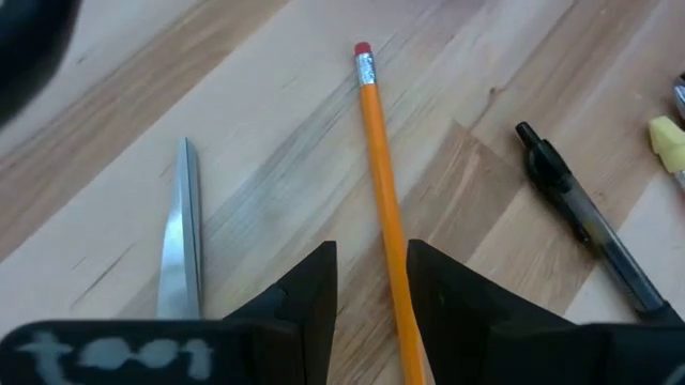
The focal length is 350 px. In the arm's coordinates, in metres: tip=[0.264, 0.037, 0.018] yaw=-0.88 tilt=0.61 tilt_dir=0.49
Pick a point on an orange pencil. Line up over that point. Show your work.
Orange pencil: at (382, 203)
Where the gripper would land: (364, 260)
Gap right in the image ~ 0.007 m
Gap up in the image ~ 0.021 m
Image right, in the arm's axes = (cos(yaw), sin(yaw)) = (cos(-0.88), sin(-0.88)) = (0.637, -0.771)
Image up, in the arm's axes = (-sin(yaw), cos(yaw)) = (0.771, 0.637)
Move = gap right * image right + gap up * image up = 0.007 * (0.637, -0.771) + 0.021 * (0.771, 0.637) = (0.021, 0.008) m
New position = tip + move = (0.264, 0.037) + (0.021, 0.008) = (0.285, 0.045) m
Length of the move = sqrt(0.021**2 + 0.008**2) = 0.022 m
Lined up before the move (within 0.02 m)? 0.022 >= 0.02, so no
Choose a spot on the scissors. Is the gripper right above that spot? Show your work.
Scissors: at (180, 229)
Where the gripper would land: (364, 260)
Gap right in the image ~ -0.066 m
Gap up in the image ~ 0.011 m
Image right, in the arm's axes = (cos(yaw), sin(yaw)) = (cos(-0.88), sin(-0.88)) = (0.637, -0.771)
Image up, in the arm's axes = (-sin(yaw), cos(yaw)) = (0.771, 0.637)
Move = gap right * image right + gap up * image up = -0.066 * (0.637, -0.771) + 0.011 * (0.771, 0.637) = (-0.034, 0.058) m
New position = tip + move = (0.264, 0.037) + (-0.034, 0.058) = (0.230, 0.095) m
Length of the move = sqrt((-0.034)**2 + 0.058**2) = 0.067 m
Lined up (within 0.02 m)? 0.067 >= 0.02, so no
